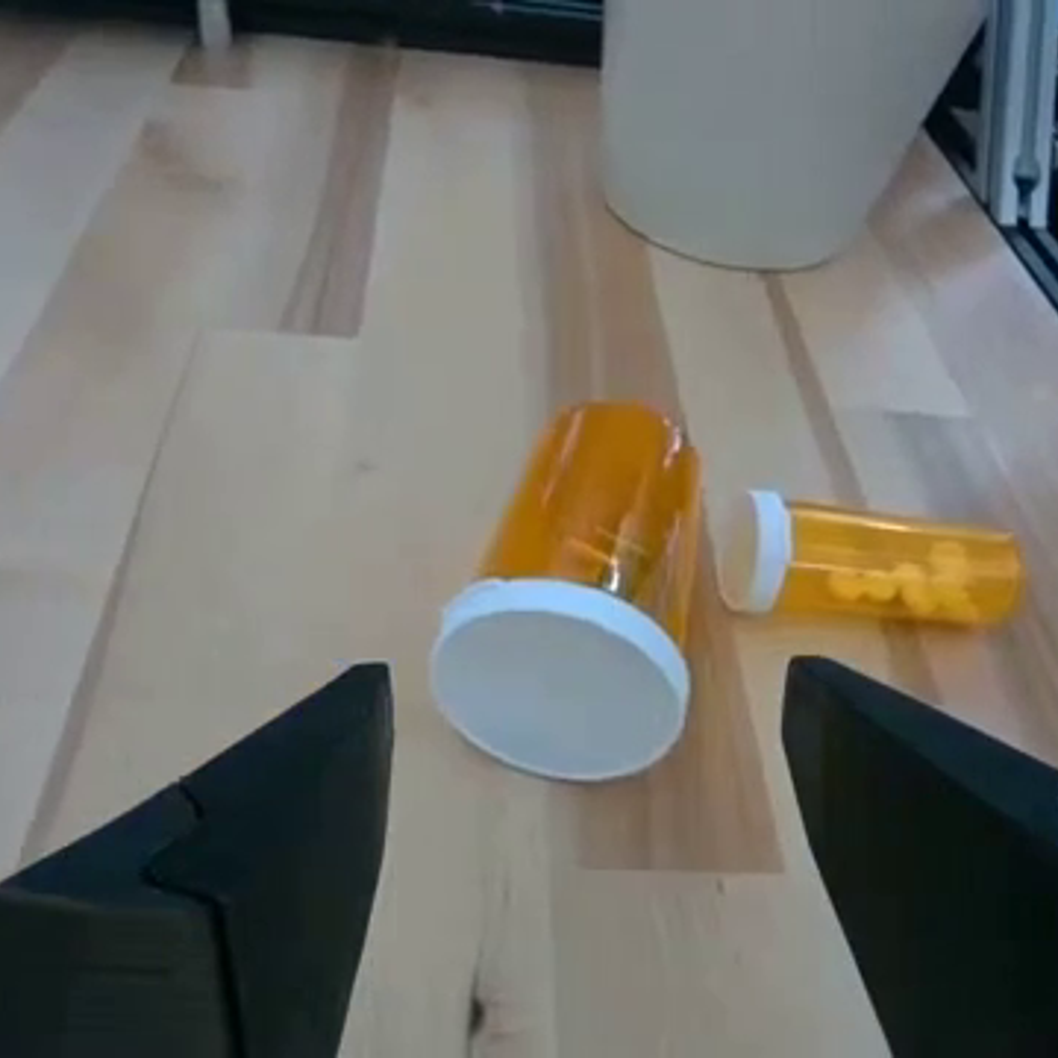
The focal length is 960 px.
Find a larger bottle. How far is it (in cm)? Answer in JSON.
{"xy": [577, 559], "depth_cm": 16.8}
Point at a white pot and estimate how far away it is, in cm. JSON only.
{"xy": [786, 119], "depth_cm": 27.7}
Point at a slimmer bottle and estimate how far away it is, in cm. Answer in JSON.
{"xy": [877, 559], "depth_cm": 20.7}
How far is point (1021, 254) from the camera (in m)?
0.346
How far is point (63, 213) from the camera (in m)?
0.296
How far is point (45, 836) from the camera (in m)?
0.162
